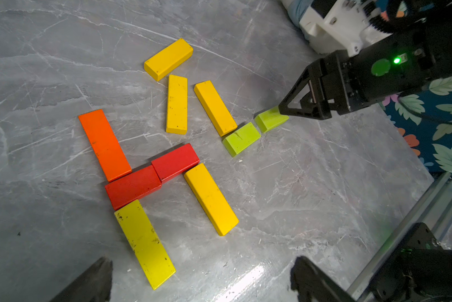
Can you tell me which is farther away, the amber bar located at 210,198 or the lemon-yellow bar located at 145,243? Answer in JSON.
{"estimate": "amber bar"}
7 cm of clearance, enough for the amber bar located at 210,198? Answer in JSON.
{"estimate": true}
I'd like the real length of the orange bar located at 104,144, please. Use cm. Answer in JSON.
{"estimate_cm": 8.9}
